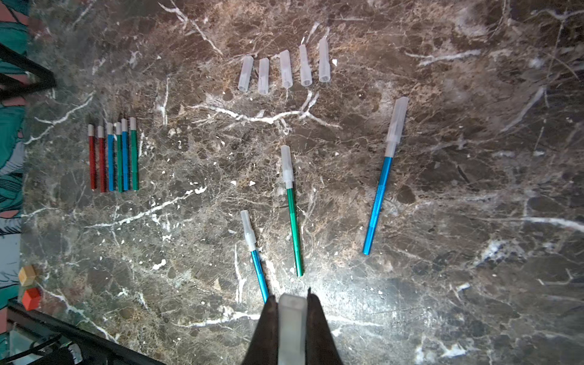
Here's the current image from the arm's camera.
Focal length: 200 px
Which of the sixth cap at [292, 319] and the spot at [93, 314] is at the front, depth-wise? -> Going with the sixth cap at [292, 319].
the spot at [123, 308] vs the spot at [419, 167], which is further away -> The spot at [123, 308], by depth.
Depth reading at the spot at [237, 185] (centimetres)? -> Looks like 27.4 cm.
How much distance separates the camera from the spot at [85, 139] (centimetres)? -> Maybe 40.4 cm.
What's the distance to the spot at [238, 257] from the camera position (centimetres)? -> 27.0 cm, roughly.
